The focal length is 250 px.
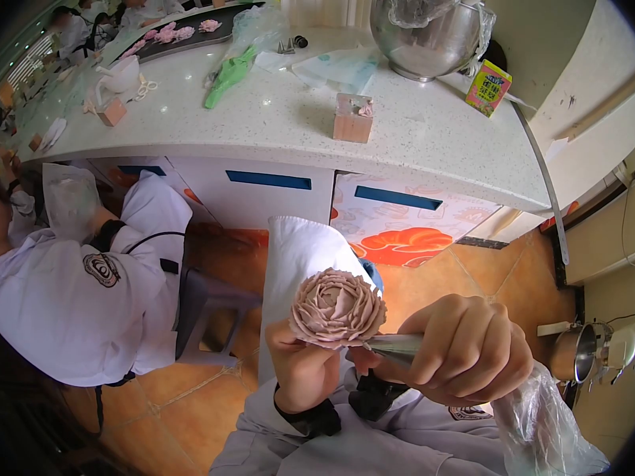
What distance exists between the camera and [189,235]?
1.007 m

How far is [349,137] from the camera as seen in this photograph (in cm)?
31.9

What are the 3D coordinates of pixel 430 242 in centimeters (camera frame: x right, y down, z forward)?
(38.3, 1.5, 77.2)

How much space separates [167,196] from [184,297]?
286 millimetres

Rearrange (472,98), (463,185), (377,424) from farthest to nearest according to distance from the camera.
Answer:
(472,98), (463,185), (377,424)

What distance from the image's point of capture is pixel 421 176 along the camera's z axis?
12.93 inches

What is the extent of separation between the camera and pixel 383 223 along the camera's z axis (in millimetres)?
704

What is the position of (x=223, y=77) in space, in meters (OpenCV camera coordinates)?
(-0.171, -0.290, 0.351)

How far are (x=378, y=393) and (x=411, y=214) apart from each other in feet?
1.693

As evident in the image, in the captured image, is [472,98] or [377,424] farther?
[472,98]

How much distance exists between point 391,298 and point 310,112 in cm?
95.9

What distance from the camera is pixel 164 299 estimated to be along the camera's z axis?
48.3cm

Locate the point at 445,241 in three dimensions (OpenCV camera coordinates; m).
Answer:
(0.428, 0.012, 0.742)

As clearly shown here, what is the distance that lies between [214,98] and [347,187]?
354 millimetres

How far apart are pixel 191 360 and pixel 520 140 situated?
4.426 ft

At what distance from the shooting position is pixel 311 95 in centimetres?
36.5

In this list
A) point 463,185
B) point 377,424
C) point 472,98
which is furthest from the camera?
point 472,98

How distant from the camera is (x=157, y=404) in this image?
0.767 meters

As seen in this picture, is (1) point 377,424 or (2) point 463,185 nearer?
(1) point 377,424

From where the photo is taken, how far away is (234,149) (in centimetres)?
33.8

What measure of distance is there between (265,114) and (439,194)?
41.4 cm

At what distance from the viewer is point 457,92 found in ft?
1.273
